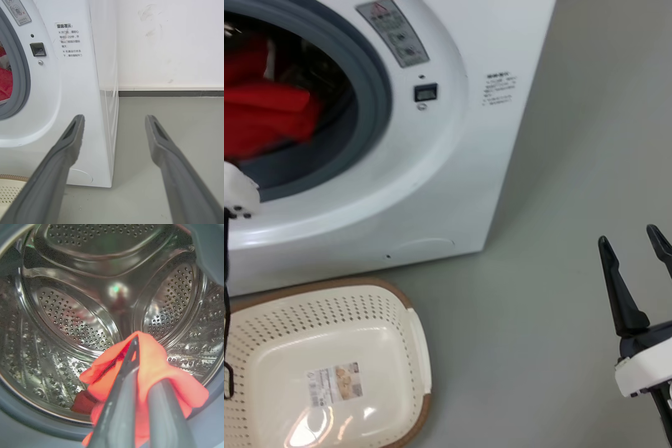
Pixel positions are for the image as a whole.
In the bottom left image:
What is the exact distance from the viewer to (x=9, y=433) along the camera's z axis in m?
0.20

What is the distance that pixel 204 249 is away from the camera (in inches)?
4.26

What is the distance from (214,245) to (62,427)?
306 millimetres

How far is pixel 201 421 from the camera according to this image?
0.684 feet

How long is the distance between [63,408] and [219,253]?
314 millimetres

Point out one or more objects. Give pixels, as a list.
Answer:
- red clothes (161, 370)
- perforated steel drum (71, 317)

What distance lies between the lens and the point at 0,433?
192 millimetres

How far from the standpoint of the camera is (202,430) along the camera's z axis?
0.20 meters

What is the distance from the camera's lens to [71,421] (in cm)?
27.4

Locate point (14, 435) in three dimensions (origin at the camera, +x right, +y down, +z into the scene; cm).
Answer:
(-11.4, 11.8, 20.6)

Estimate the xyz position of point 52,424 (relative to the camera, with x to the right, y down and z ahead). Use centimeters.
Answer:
(-8.8, 13.6, 25.8)

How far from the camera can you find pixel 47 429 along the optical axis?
24.8 centimetres

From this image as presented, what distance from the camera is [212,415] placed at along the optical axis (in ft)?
0.65
